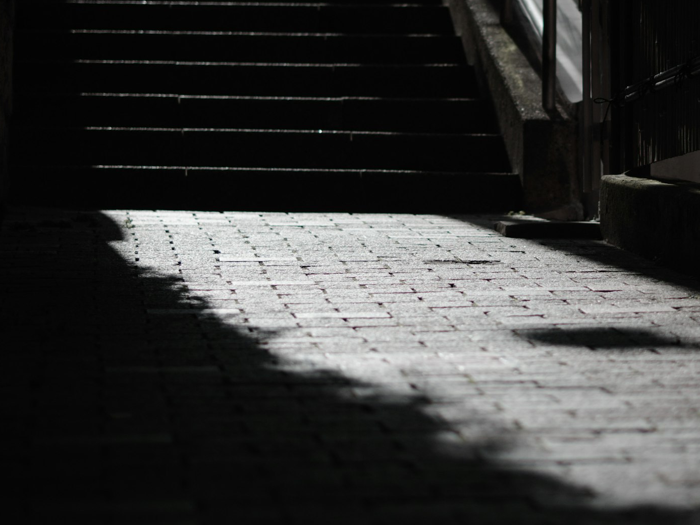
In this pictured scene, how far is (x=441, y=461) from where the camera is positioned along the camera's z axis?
504 centimetres

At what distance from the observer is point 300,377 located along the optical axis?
6.33 metres

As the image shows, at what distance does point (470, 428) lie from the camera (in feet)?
17.9

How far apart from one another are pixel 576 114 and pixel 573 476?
7436mm

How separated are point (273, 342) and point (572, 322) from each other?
1.15m

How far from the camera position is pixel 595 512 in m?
4.47

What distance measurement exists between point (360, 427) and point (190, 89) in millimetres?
8231

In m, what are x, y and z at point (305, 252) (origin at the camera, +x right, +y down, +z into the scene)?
(-0.20, -0.05, 10.02)

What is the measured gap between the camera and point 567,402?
5.88m

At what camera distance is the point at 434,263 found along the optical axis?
9.55 meters

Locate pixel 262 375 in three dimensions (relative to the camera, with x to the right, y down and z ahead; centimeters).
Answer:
(-25, 33, 636)

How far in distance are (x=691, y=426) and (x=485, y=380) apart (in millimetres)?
878

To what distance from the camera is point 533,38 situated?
13.1 metres

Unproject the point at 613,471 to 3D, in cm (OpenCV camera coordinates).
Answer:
(59, 47, 492)

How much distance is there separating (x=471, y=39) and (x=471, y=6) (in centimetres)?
22

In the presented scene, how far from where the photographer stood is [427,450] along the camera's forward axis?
17.0 ft

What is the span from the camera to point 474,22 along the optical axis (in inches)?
538
